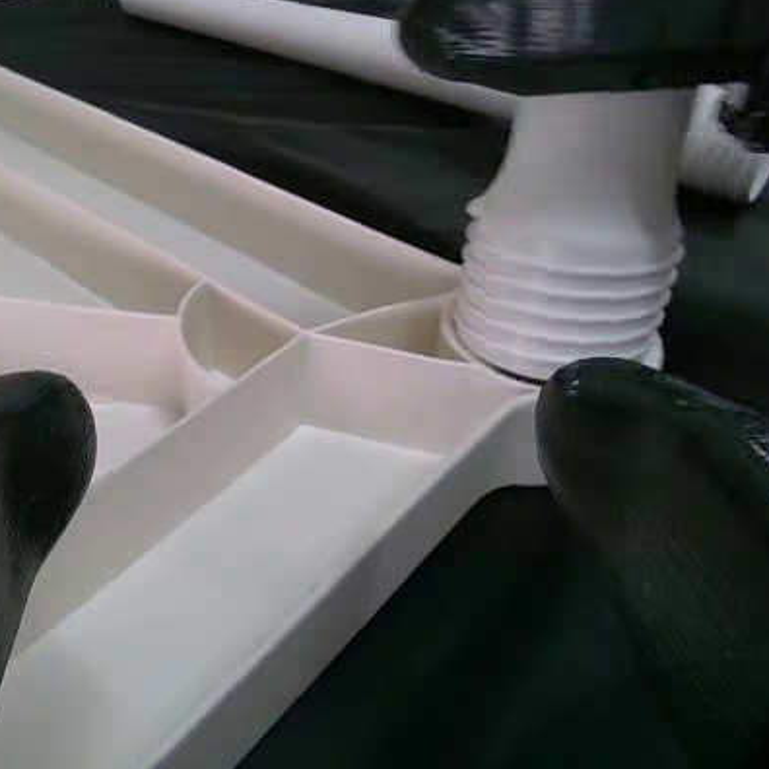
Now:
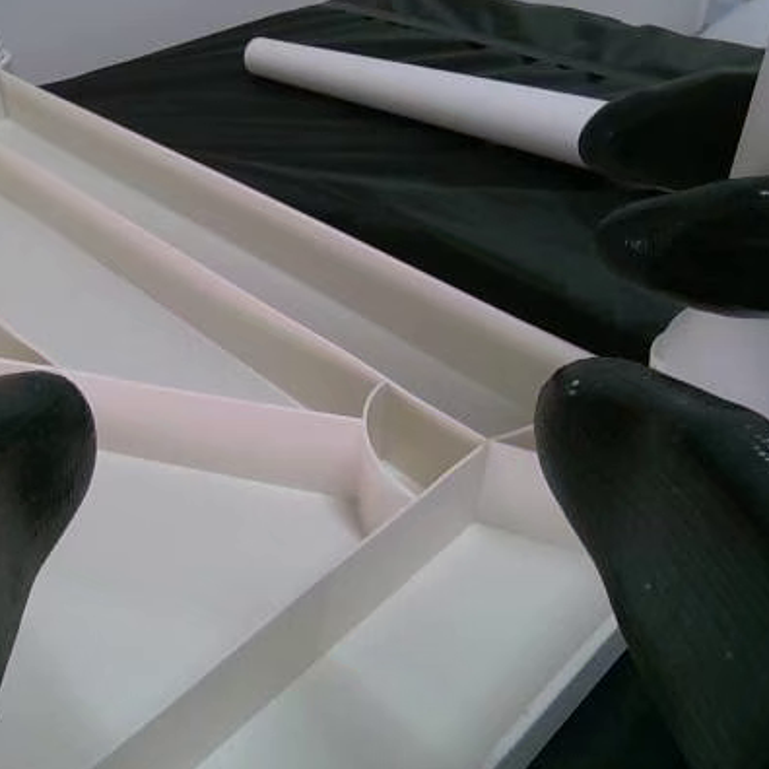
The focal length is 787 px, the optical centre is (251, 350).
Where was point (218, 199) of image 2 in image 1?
[60, 126]
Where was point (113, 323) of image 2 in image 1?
out of view
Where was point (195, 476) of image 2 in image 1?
hidden
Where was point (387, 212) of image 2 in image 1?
[248, 147]
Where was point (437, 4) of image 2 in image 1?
out of view
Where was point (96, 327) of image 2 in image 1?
out of view
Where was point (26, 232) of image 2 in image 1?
out of view
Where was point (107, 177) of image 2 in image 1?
out of view
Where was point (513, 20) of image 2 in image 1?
out of view
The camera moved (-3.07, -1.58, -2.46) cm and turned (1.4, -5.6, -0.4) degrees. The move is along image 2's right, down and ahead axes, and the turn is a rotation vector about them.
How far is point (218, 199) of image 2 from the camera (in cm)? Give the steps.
In image 1: (60, 126)
Lens distortion: small
Without the rotation = (60, 126) rotated by (-1.4, 5.6, 0.4) degrees = (142, 150)
Parallax in x = 142 − 218 = -76 px
Pixels from centre = 142 − 251 = -109 px
Depth = (focal length × move right − pixels from centre × move ahead) / parallax = (787 × (-3.07) − (-109) × (-2.46)) / (-76) = (-2416.09 − 268.14) / (-76) = -2684.23 / (-76) = 35.3 cm
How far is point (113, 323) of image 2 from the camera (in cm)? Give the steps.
In image 1: out of view, so can't triangulate
Depth by eye ≈ 30.0 cm
